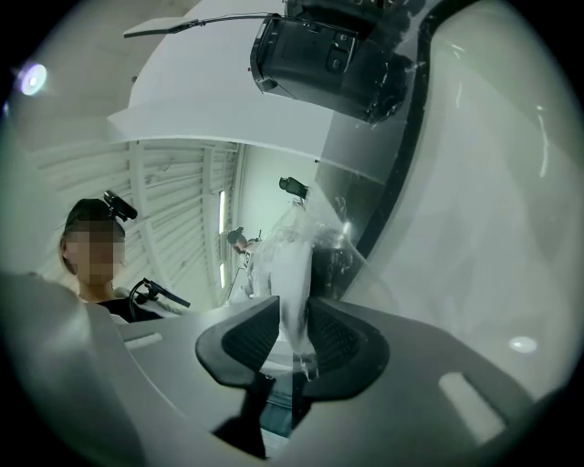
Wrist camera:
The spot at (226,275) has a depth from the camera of 4588 mm.
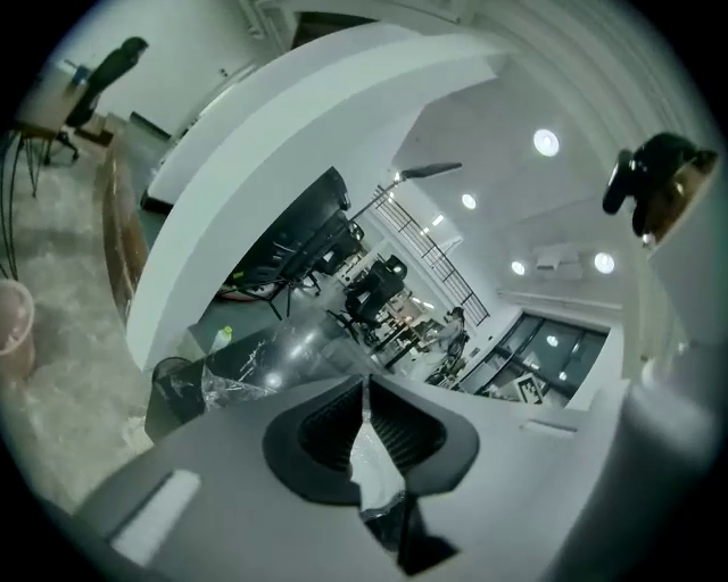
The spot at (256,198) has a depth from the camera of 409 mm.
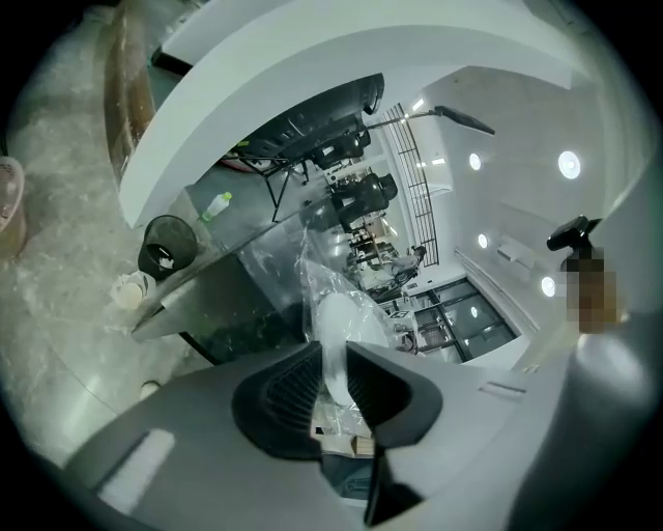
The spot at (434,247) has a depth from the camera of 6136 mm.
